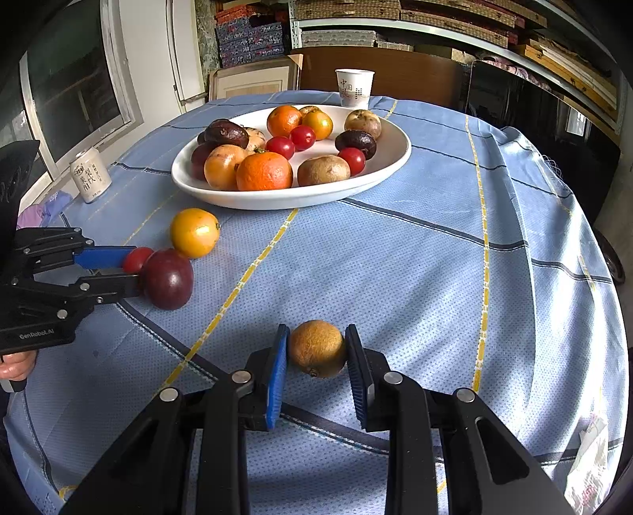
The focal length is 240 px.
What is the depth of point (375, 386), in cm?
7.7
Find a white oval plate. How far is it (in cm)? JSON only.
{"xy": [277, 200], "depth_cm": 16.0}
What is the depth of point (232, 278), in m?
0.16
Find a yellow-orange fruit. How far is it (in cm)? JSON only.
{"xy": [195, 233], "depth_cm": 15.1}
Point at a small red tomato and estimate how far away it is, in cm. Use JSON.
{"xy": [137, 258], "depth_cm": 14.4}
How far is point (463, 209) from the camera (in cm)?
19.7
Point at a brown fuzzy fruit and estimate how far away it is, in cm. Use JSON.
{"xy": [317, 351], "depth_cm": 10.3}
